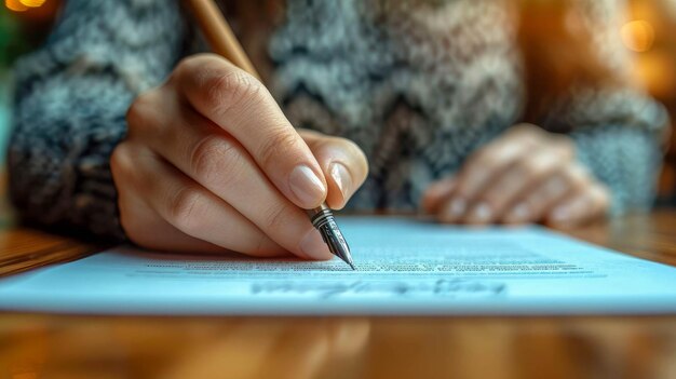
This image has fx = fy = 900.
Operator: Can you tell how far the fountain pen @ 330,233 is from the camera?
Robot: 28.9 cm
